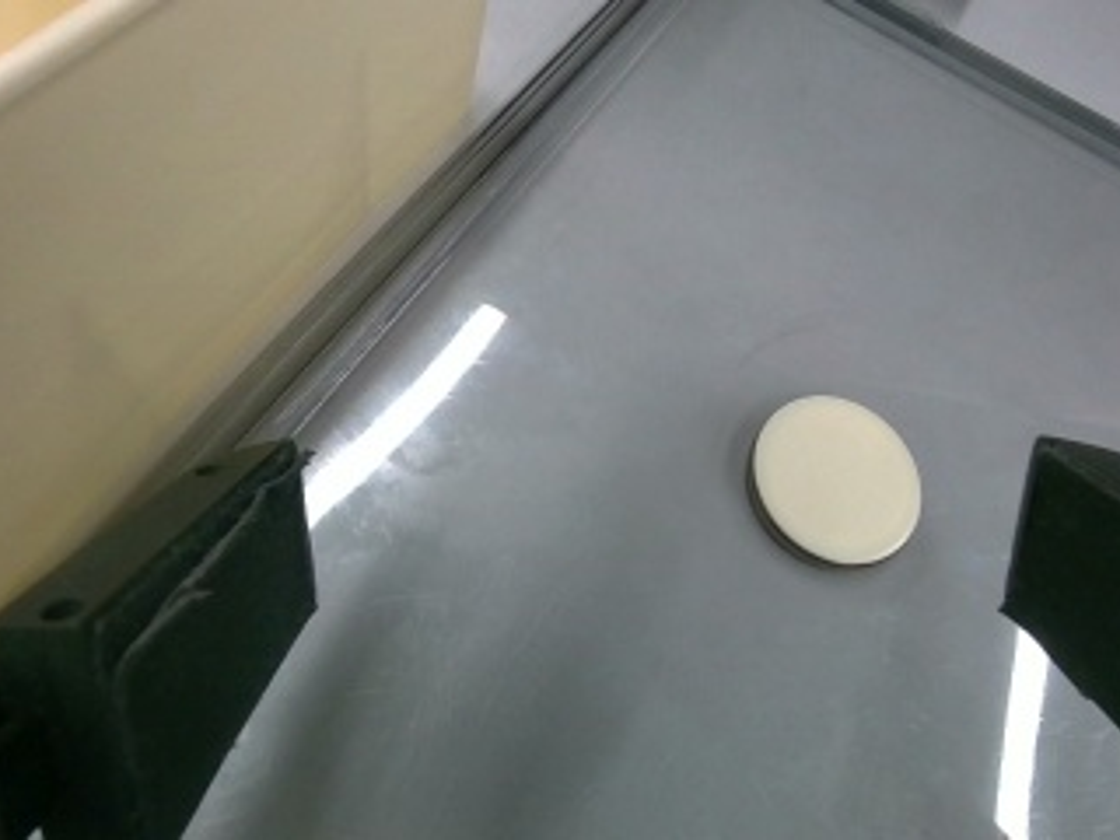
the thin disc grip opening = 4 cm
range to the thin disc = 15 cm
